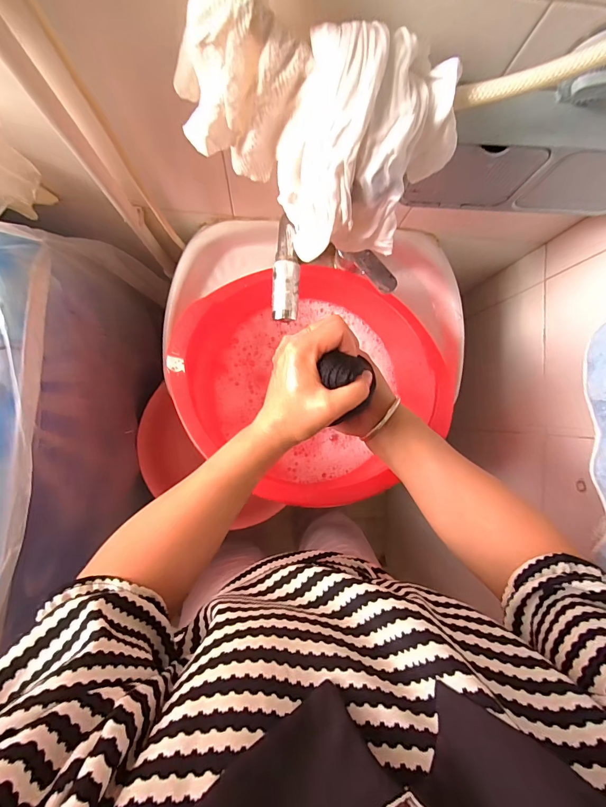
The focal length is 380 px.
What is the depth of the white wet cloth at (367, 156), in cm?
32.5
